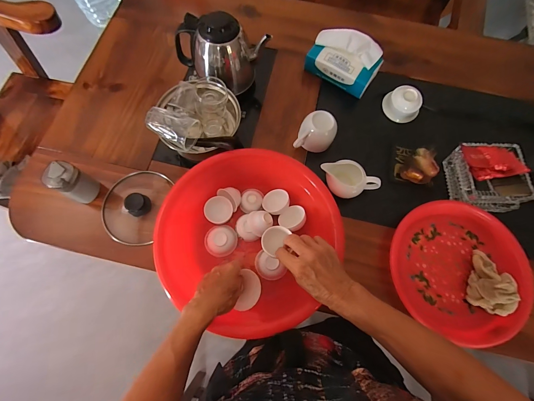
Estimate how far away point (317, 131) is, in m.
0.531
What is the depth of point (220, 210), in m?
0.512
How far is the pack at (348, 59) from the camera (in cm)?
61.6
